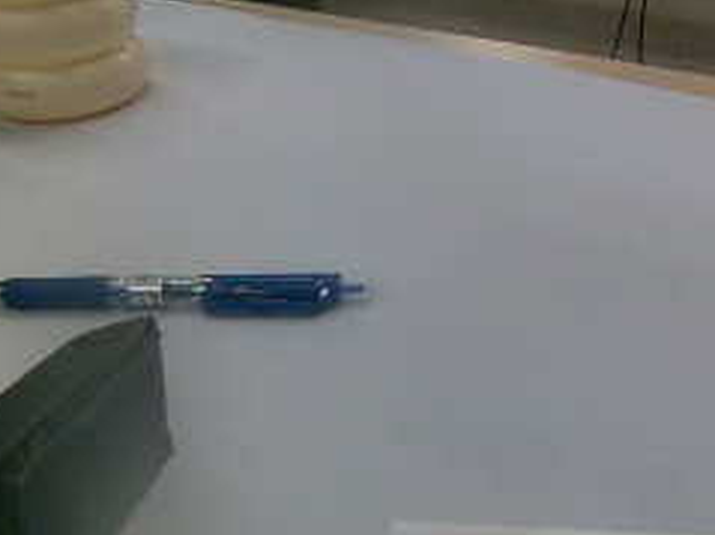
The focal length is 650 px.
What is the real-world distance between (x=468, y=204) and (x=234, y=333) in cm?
12.3

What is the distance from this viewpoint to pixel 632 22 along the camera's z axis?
1373mm

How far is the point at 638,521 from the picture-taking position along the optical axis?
0.513 ft

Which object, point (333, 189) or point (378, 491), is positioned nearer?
point (378, 491)

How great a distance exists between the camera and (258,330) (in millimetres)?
228

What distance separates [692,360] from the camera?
0.660ft

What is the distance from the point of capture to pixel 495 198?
29.3cm

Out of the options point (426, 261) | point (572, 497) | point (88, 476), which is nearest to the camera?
point (88, 476)

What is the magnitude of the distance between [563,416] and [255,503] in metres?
0.09

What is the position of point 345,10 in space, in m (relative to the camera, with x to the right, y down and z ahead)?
(-0.028, -0.674, 1.746)

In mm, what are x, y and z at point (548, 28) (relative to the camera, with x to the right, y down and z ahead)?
(436, -542, 1477)

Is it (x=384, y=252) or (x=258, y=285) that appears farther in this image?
(x=384, y=252)

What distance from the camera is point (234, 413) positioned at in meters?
0.20

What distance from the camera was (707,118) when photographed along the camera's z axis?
351 millimetres

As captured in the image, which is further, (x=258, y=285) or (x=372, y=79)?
(x=372, y=79)

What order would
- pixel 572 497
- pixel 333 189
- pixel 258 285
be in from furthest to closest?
pixel 333 189 → pixel 258 285 → pixel 572 497

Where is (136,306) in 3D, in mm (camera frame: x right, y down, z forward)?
(-80, 14, 241)

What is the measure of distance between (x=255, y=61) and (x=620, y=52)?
3.939 feet

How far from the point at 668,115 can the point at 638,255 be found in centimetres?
14.9

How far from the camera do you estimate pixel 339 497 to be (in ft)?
0.56

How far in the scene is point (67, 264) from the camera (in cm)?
27.0

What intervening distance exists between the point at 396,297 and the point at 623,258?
0.301ft
